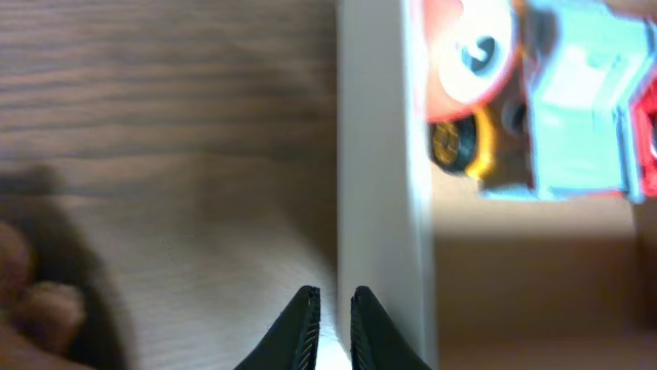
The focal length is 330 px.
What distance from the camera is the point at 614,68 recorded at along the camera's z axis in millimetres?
119

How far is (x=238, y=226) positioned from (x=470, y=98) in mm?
120

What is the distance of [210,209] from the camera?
16.6cm

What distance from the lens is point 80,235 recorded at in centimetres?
15.6

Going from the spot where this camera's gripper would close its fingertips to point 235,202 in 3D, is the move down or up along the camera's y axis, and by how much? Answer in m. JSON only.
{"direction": "up", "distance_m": 0.025}

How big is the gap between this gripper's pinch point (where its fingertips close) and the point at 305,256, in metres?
0.076

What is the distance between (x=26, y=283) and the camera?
134mm

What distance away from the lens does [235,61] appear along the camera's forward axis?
17.8cm

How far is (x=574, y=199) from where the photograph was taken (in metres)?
0.190

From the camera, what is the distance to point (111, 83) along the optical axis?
167 mm

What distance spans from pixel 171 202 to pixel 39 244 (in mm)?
61

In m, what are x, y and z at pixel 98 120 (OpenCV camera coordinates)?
(-0.116, -0.032, 0.164)

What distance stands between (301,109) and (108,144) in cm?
9.7

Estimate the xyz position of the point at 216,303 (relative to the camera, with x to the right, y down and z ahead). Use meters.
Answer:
(-0.056, 0.057, 0.161)

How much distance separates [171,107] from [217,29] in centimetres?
4.9

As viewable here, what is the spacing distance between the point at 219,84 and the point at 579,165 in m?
0.167

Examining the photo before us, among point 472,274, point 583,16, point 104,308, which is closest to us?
point 583,16

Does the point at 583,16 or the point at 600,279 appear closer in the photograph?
the point at 583,16

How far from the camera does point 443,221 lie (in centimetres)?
17.8

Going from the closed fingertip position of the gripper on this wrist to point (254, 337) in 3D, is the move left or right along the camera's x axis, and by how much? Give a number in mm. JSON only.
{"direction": "left", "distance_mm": 37}

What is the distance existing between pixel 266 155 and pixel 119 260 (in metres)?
0.086

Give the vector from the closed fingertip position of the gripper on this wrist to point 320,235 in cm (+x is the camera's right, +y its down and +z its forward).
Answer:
(-0.5, -0.8, 7.7)

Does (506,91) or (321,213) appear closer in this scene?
(506,91)

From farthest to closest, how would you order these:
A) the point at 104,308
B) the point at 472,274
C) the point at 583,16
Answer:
the point at 472,274, the point at 104,308, the point at 583,16

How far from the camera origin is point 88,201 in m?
0.158

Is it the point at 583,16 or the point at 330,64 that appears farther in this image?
the point at 330,64

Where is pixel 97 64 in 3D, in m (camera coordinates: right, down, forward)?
(-0.119, -0.061, 0.167)
